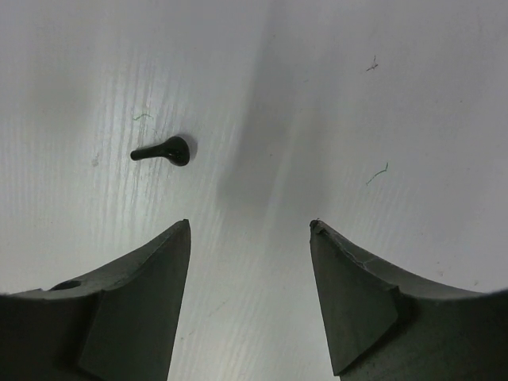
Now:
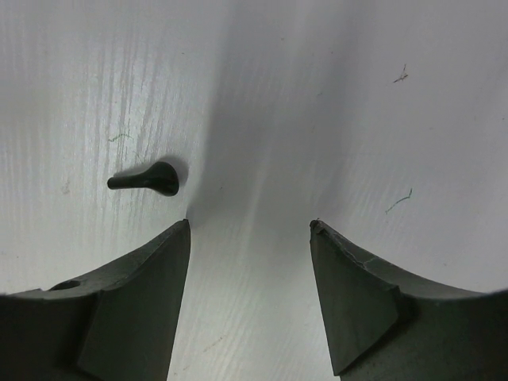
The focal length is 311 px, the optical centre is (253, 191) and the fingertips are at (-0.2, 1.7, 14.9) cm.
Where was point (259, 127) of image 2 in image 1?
[256, 109]
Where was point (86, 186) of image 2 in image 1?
[113, 158]
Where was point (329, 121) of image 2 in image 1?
[314, 103]
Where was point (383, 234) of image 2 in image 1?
[365, 204]
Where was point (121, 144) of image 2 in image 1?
[143, 122]
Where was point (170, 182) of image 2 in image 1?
[182, 153]
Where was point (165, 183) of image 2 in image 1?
[178, 154]
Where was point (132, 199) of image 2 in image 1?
[150, 170]
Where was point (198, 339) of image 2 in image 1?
[203, 304]
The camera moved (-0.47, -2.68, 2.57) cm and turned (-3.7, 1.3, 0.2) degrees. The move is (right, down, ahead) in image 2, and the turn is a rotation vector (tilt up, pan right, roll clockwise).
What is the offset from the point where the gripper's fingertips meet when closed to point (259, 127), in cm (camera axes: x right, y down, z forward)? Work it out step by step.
Same point in image 1: (256, 109)
Lens distortion: small
With the camera's turn undone = (256, 109) rotated by (3.7, -1.3, -0.2) degrees = (249, 87)
Shift in y = 87 - 127 = -40 px
Pixels from centre = 87 - 191 = -104 px
Depth = (focal length × move down - pixels from centre × move ahead) / shift = (311 × (-2.68) - (-104) × 2.57) / (-40) = (-833.48 - (-267.28)) / (-40) = -566.2 / (-40) = 14.2 cm
Right of the camera = (x - centre x) × depth / focal length = (259 - 253) × 14.2 / 311 = 0.3 cm
Down from the camera = (y - centre y) × depth / focal length = (127 - 191) × 14.2 / 311 = -2.9 cm
From the fingertips = (right, down, depth) - fingertips = (0.3, -2.9, 14.2) - (-0.2, 1.7, 14.9) = (0.5, -4.6, -0.7) cm
Between the fingers? no
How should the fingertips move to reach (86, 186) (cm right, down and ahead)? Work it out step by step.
Same point in image 1: (113, 158)
Lens distortion: small
With the camera's turn undone = (113, 158) rotated by (3.7, -1.3, -0.2) degrees = (103, 138)
Shift in y = 138 - 186 = -48 px
Pixels from centre = 138 - 191 = -53 px
Depth = (focal length × move down - pixels from centre × move ahead) / shift = (311 × (-2.68) - (-53) × 2.57) / (-48) = (-833.48 - (-136.21)) / (-48) = -697.27 / (-48) = 14.5 cm
Right of the camera = (x - centre x) × depth / focal length = (86 - 253) × 14.5 / 311 = -7.8 cm
Down from the camera = (y - centre y) × depth / focal length = (186 - 191) × 14.5 / 311 = -0.2 cm
From the fingertips = (right, down, depth) - fingertips = (-7.8, -0.2, 14.5) - (-0.2, 1.7, 14.9) = (-7.6, -1.9, -0.4) cm
Between the fingers? no
